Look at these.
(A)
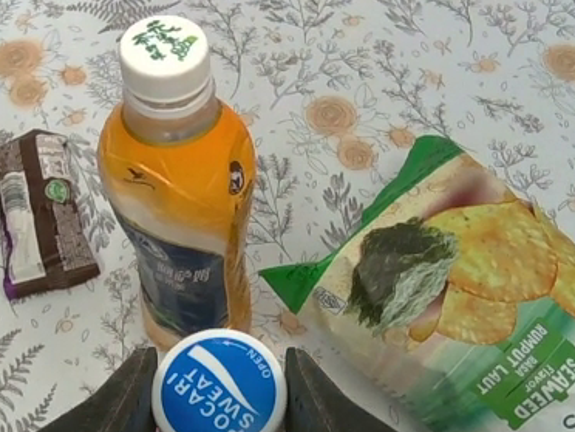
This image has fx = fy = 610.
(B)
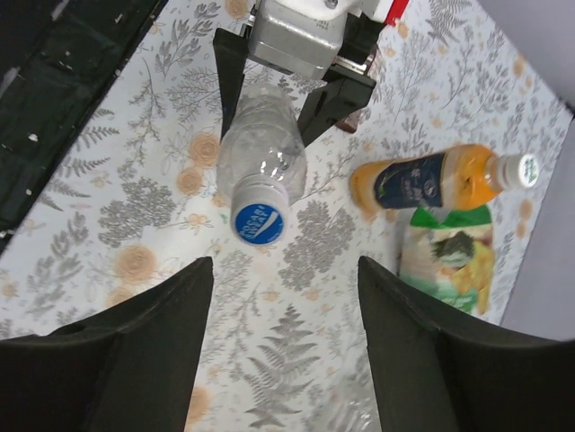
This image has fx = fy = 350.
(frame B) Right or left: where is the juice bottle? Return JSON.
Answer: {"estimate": "right"}
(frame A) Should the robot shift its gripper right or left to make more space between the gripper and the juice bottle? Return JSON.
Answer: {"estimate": "right"}
